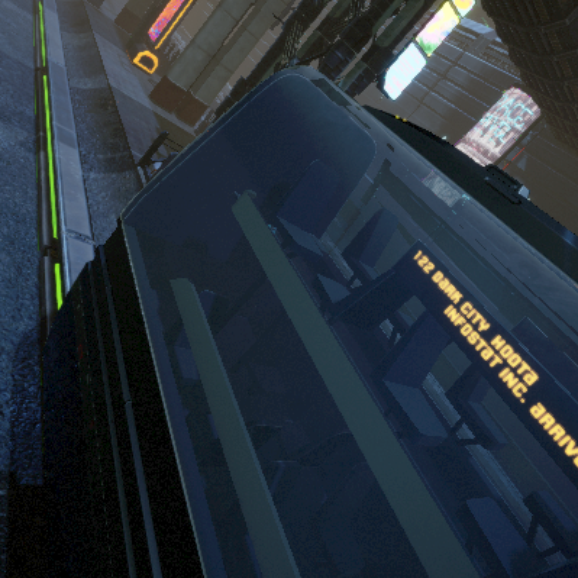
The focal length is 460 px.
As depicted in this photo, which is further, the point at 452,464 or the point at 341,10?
the point at 341,10

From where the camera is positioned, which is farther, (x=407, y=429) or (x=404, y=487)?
(x=407, y=429)

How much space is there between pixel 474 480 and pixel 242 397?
2.91 metres

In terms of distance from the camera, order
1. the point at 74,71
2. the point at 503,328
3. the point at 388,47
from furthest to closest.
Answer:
the point at 74,71 > the point at 388,47 > the point at 503,328

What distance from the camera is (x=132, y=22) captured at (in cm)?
2534

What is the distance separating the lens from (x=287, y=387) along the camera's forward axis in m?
6.55

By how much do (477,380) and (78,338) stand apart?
13.5 feet

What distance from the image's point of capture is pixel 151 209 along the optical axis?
5432 mm

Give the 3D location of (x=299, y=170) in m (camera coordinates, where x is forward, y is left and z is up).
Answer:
(5.85, -0.14, 1.57)

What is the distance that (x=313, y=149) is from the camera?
571 centimetres

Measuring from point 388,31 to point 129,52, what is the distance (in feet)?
53.0

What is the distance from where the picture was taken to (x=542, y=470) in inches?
685

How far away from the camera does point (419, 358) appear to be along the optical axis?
3349 millimetres

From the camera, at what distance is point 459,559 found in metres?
2.40

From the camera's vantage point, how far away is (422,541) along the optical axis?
2.54m

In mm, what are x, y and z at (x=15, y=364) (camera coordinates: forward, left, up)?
(7392, 4026, -1036)

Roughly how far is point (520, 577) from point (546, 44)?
578 inches

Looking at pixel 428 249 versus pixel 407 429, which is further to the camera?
pixel 407 429

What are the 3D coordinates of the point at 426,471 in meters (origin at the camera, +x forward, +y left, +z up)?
(3.82, -1.09, -1.39)

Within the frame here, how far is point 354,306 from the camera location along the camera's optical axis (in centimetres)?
358

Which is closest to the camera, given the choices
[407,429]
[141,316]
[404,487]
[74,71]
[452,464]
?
[404,487]

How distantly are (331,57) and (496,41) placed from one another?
18665 millimetres

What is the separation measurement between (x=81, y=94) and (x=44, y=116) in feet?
11.7
